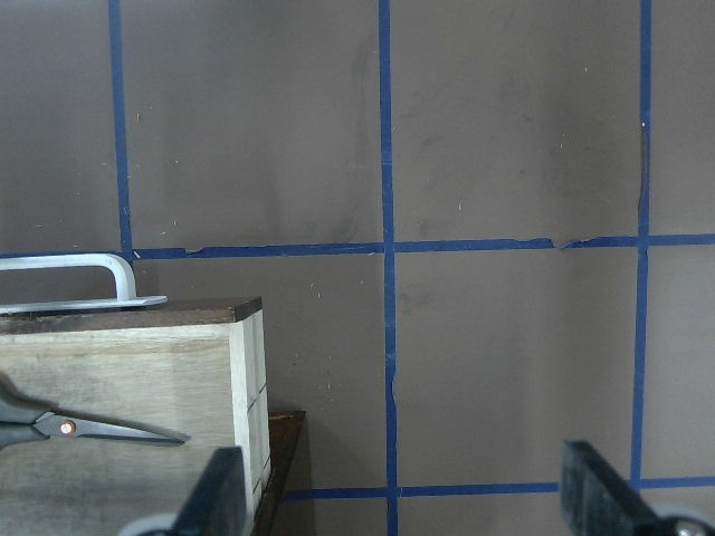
How far forward, along the gripper's axis, is the scissors from the tips of the jaws?
[A] 10.7 cm
[B] 18.8 cm
[B]
Tell me whether the scissors is left or right of the end effector.
[A] left
[B] right
[A]
